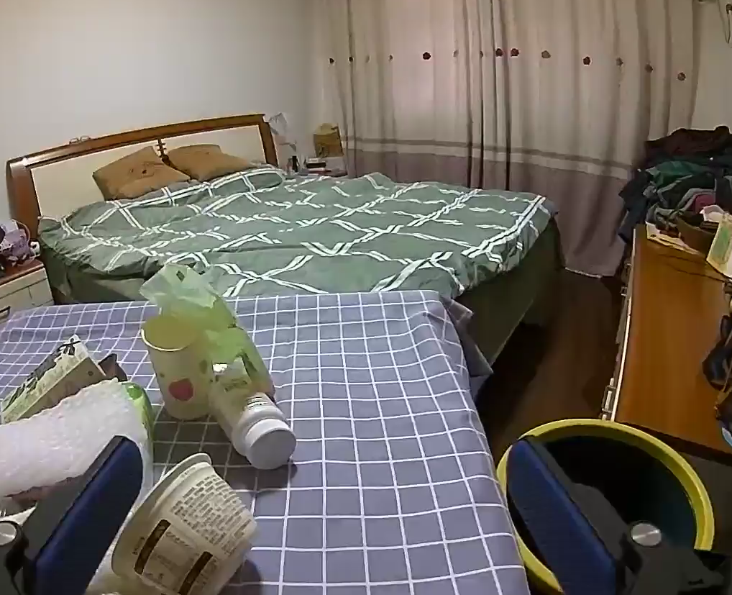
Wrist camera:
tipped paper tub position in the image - x=185, y=538
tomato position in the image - not in this picture
